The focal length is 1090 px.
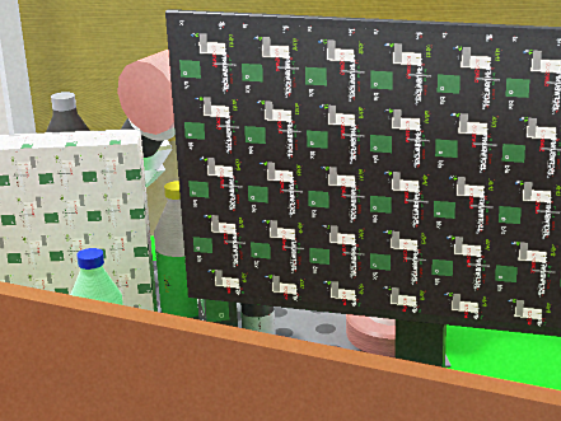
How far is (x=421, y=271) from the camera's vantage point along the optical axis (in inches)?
46.23

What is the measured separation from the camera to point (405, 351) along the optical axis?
123.2 centimetres

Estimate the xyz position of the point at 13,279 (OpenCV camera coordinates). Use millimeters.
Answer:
(-338, 87, 1395)

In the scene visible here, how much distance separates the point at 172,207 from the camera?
1402 mm

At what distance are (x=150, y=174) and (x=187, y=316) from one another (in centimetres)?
30.3

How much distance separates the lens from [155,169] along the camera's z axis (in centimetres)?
163.9

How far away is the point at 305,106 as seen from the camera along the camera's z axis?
113.7 cm

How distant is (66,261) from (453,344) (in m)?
0.513

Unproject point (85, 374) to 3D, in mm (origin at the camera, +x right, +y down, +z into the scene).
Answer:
(-172, 145, 966)

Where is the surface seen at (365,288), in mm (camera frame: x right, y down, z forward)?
(94, 86, 1202)

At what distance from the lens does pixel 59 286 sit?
1402 mm

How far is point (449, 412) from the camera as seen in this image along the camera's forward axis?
82.0cm

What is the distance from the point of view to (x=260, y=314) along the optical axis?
1.402 m

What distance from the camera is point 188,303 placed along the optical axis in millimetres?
1436
